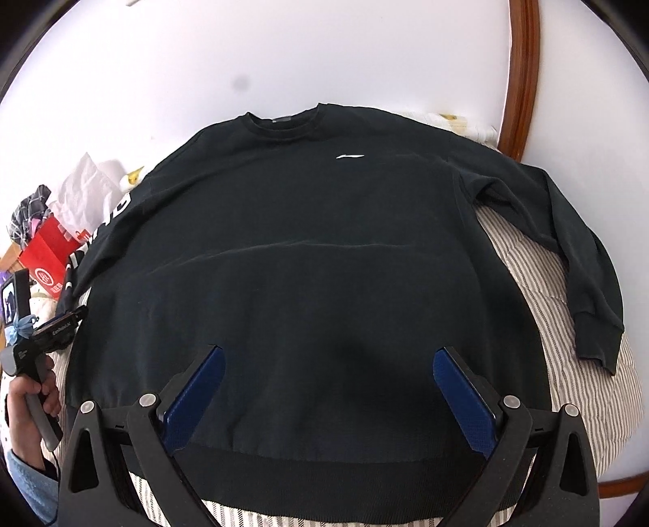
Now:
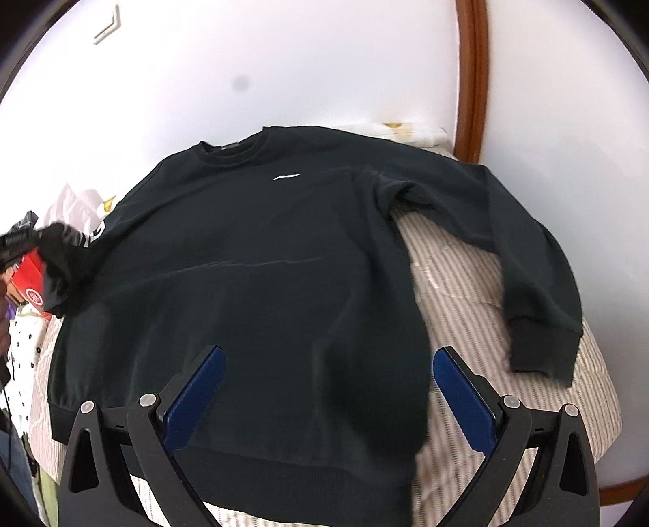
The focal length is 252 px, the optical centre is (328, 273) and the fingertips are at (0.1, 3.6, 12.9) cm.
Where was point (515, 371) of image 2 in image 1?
[580, 359]
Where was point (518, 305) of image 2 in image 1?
[580, 302]
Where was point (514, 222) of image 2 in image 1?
[574, 227]
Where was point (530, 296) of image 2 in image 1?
[589, 295]
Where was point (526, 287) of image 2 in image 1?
[586, 286]
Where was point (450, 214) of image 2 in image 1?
[525, 213]
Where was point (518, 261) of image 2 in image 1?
[580, 263]
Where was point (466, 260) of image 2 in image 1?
[536, 257]
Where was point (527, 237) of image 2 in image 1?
[584, 241]
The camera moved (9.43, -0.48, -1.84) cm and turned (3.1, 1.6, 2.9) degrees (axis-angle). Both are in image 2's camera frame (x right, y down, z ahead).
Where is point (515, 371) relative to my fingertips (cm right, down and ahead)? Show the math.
In image 1: (580, 359)
Lens distortion: too large to triangulate
Estimated depth ≈ 16.9 cm
Right of the camera ≈ 17.0 cm
Down from the camera ≈ 9.0 cm
Offset = (right, down, depth) - fingertips = (17.0, 9.0, 16.9) - (0.1, 3.6, 12.9) = (16.9, 5.4, 4.0) cm
Between the fingers? no
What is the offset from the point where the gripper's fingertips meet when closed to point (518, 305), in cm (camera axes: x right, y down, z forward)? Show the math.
In image 1: (580, 302)
Lens distortion: too large to triangulate
Estimated depth ≈ 19.4 cm
Right of the camera ≈ 18.6 cm
Down from the camera ≈ 3.2 cm
Offset = (right, down, depth) - fingertips = (18.6, 3.2, 19.4) - (0.1, 3.6, 12.9) = (18.5, -0.4, 6.5) cm
Between the fingers? no
